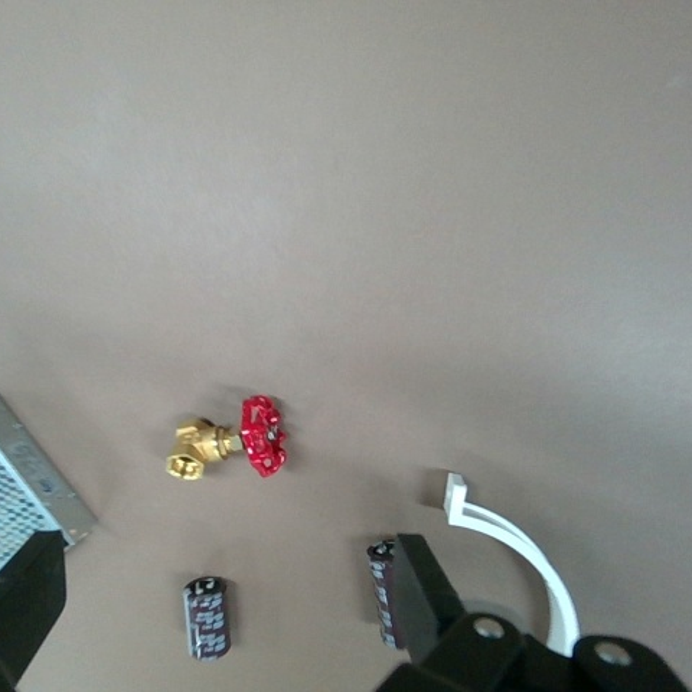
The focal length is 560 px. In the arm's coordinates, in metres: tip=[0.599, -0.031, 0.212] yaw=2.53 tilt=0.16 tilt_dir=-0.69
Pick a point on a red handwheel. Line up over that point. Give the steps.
Red handwheel: at (263, 436)
Where the gripper would land: (300, 419)
Gap right in the image ~ -0.019 m
Gap up in the image ~ -0.002 m
Image right, in the arm's axes = (cos(yaw), sin(yaw)) = (cos(2.53), sin(2.53)) = (-0.819, 0.574)
Image up, in the arm's axes = (-sin(yaw), cos(yaw)) = (-0.574, -0.819)
Move = gap right * image right + gap up * image up = -0.019 * (-0.819, 0.574) + (-0.002) * (-0.574, -0.819) = (0.017, -0.009) m
New position = tip + move = (0.599, -0.031) + (0.017, -0.009) = (0.616, -0.040) m
Length of the move = sqrt(0.017**2 + (-0.009)**2) = 0.019 m
Lined up before moving (within 0.02 m)? 0.019 < 0.02, so yes
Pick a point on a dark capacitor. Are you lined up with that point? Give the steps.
Dark capacitor: at (206, 617)
Where the gripper would land: (300, 419)
Gap right in the image ~ -0.063 m
Gap up in the image ~ -0.133 m
Image right, in the arm's axes = (cos(yaw), sin(yaw)) = (cos(2.53), sin(2.53)) = (-0.819, 0.574)
Image up, in the arm's axes = (-sin(yaw), cos(yaw)) = (-0.574, -0.819)
Move = gap right * image right + gap up * image up = -0.063 * (-0.819, 0.574) + (-0.133) * (-0.574, -0.819) = (0.128, 0.073) m
New position = tip + move = (0.599, -0.031) + (0.128, 0.073) = (0.727, 0.042) m
Length of the move = sqrt(0.128**2 + 0.073**2) = 0.147 m
Lined up (within 0.02 m)? 0.147 >= 0.02, so no
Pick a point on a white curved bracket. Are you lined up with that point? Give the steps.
White curved bracket: at (518, 542)
Where the gripper would land: (300, 419)
Gap right in the image ~ 0.134 m
Gap up in the image ~ -0.070 m
Image right, in the arm's axes = (cos(yaw), sin(yaw)) = (cos(2.53), sin(2.53)) = (-0.819, 0.574)
Image up, in the arm's axes = (-sin(yaw), cos(yaw)) = (-0.574, -0.819)
Move = gap right * image right + gap up * image up = 0.134 * (-0.819, 0.574) + (-0.070) * (-0.574, -0.819) = (-0.070, 0.134) m
New position = tip + move = (0.599, -0.031) + (-0.070, 0.134) = (0.529, 0.103) m
Length of the move = sqrt((-0.070)**2 + 0.134**2) = 0.151 m
Lined up (within 0.02 m)? 0.151 >= 0.02, so no
